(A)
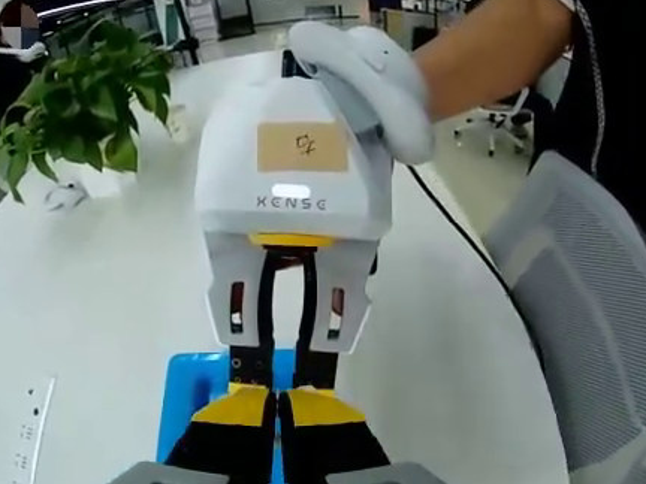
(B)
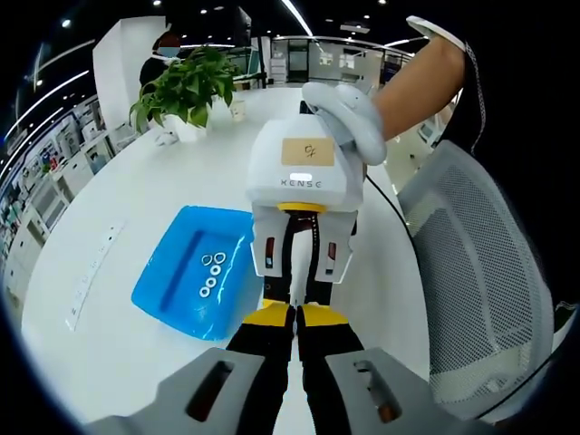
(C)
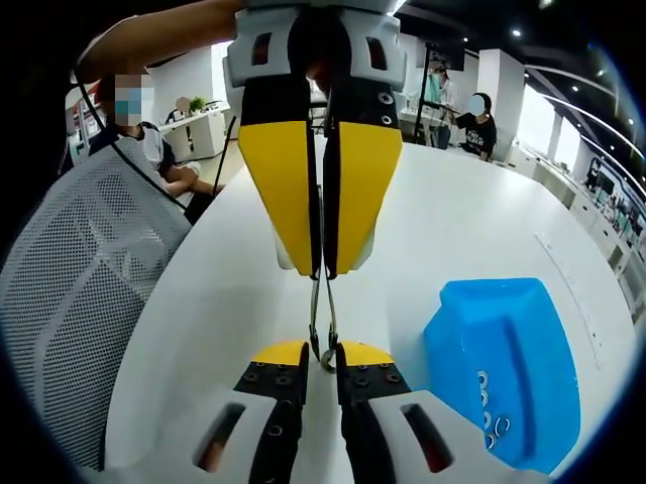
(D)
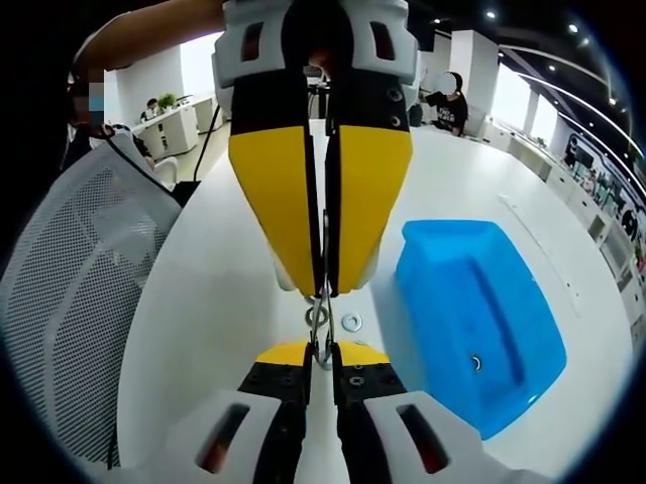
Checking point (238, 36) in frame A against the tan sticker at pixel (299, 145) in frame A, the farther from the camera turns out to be point (238, 36) in frame A.
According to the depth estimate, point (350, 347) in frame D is 0.097 metres from the camera.
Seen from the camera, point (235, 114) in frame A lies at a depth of 0.089 metres.
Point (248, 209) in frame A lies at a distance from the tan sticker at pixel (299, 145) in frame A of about 0.023 metres.
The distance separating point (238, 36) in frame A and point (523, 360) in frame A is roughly 6.280 metres.
